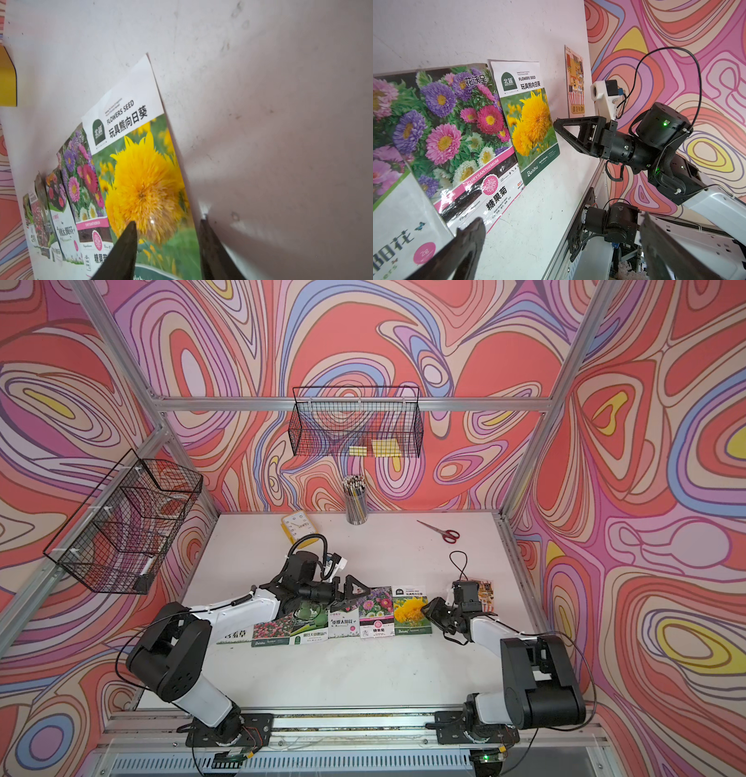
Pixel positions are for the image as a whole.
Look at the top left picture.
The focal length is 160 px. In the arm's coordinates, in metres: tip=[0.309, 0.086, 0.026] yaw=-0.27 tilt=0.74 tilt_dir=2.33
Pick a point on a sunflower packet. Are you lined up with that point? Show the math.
Sunflower packet: at (146, 184)
Spot straight below the gripper: (184, 217)
Gap right in the image ≈ -0.034 m
Gap up in the image ≈ 0.014 m
Image right, in the arm's axes = (cos(yaw), sin(yaw)) = (cos(-0.27), sin(-0.27)) = (0.964, -0.267)
Image up, in the arm's axes = (-sin(yaw), cos(yaw)) = (0.267, 0.964)
Move = gap right × image right + gap up × image up = -0.034 × (0.964, -0.267) + 0.014 × (0.267, 0.964) = (-0.029, 0.023) m
New position = tip + move = (0.309, 0.086) + (-0.029, 0.023) = (0.280, 0.109) m
Length of the move = √((-0.029)² + 0.023²) = 0.037 m
Lined up (within 0.02 m)? 0.037 ≥ 0.02, so no
